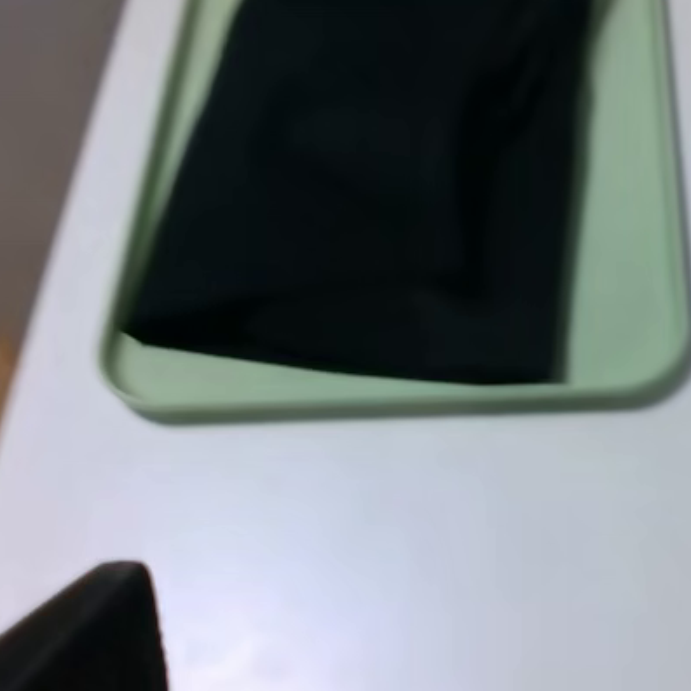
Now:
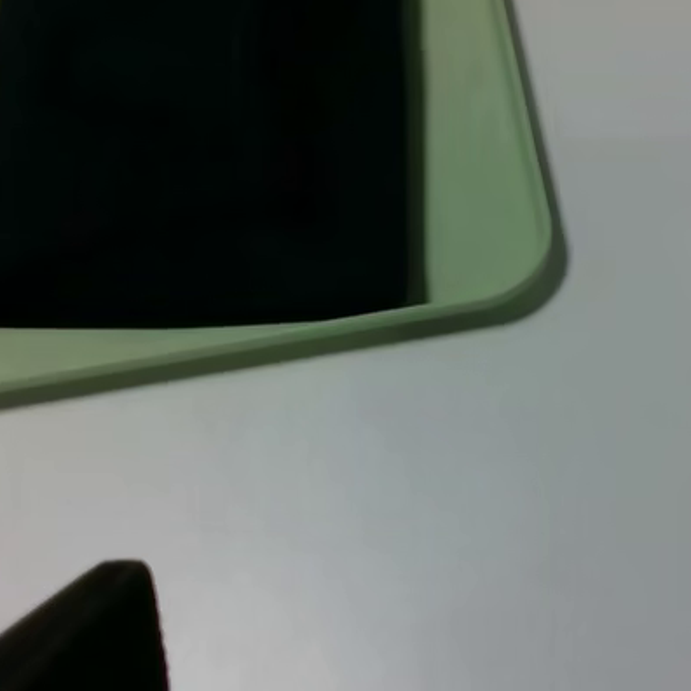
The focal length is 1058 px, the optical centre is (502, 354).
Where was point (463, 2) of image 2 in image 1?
[629, 102]
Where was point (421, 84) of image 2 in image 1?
[582, 175]
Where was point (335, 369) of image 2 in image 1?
[475, 431]
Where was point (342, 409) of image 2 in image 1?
[478, 470]
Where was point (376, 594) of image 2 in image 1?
[492, 647]
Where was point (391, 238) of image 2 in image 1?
[539, 317]
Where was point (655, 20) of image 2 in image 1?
out of view
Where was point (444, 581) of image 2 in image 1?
[555, 645]
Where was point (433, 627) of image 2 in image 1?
[541, 686]
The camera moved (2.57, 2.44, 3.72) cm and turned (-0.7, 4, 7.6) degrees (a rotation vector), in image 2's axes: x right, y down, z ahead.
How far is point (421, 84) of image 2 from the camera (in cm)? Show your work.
In image 1: (582, 175)
Lens distortion: small
Corrected for the turn = (582, 175) rotated by (0.7, -4, -7.6) degrees = (483, 158)
Disparity in y = 158 - 84 = 74 px
Pixels from centre = 158 - 354 = -196 px
Depth = (focal length * move down - pixels from centre * move ahead) / disparity = (1058 * 2.44 - (-196) * 3.72) / 74 = (2581.52 - (-729.12)) / 74 = 3310.64 / 74 = 44.7 cm
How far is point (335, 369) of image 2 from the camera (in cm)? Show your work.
In image 1: (475, 431)
Lens distortion: small
Corrected for the turn = (475, 431) rotated by (0.7, -4, -7.6) degrees = (411, 426)
Disparity in x = 411 - 335 = 76 px
Pixels from centre = 411 - 502 = -91 px
Depth = (focal length * move right - pixels from centre * move ahead) / disparity = (1058 * 2.57 - (-91) * 3.72) / 76 = (2719.06 - (-338.52)) / 76 = 3057.58 / 76 = 40.2 cm
